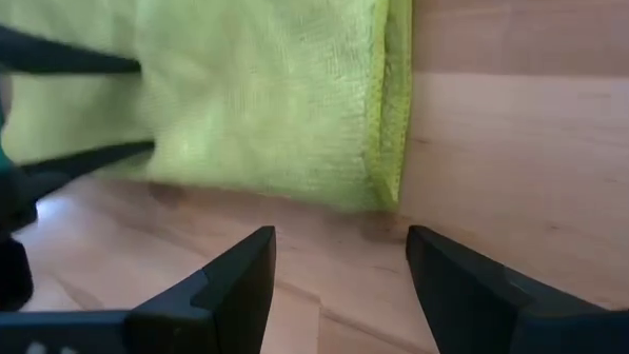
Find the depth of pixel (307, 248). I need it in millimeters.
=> 135 mm.
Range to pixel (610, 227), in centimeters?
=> 8.2 cm.
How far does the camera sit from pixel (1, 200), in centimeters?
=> 14.2 cm.
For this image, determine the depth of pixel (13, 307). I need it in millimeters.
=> 160 mm.
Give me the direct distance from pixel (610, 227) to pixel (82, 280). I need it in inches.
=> 13.0 in.
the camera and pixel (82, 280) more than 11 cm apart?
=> Yes.
